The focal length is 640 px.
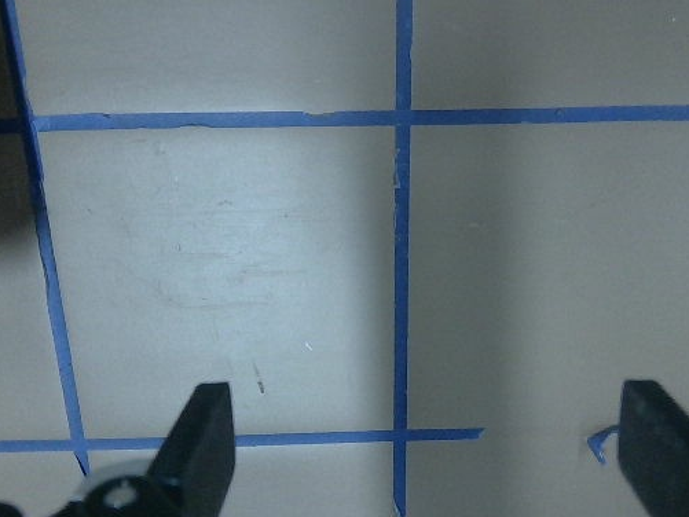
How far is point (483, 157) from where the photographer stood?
417mm

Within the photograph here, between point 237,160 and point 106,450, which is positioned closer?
point 237,160

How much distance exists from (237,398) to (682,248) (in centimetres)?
33.4

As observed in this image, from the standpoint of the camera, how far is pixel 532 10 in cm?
38.6

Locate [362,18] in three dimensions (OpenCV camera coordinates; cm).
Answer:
(1.1, -14.7, 39.0)

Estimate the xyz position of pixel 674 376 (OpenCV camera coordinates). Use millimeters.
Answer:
(246, 88, 469)

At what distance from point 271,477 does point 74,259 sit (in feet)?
0.71

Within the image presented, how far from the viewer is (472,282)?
0.45 m

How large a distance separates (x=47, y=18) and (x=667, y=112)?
392mm

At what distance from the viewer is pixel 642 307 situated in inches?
17.75

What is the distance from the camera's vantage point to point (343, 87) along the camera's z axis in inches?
15.88

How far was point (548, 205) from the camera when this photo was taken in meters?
0.43

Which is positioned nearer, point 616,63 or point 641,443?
point 641,443

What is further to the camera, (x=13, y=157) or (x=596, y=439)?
(x=596, y=439)

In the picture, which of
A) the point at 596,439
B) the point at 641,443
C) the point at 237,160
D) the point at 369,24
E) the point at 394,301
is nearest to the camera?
the point at 641,443

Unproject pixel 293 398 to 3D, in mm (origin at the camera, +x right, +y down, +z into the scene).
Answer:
(-37, 102, 477)

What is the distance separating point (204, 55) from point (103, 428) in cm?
28.0

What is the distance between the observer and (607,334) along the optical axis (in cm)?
45.8

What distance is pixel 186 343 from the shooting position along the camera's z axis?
463 millimetres

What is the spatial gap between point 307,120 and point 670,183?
24.6 centimetres

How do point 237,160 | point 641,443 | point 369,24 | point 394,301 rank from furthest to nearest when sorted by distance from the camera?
1. point 394,301
2. point 237,160
3. point 369,24
4. point 641,443

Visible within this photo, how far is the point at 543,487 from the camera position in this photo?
502 millimetres

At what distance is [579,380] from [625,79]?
217 millimetres
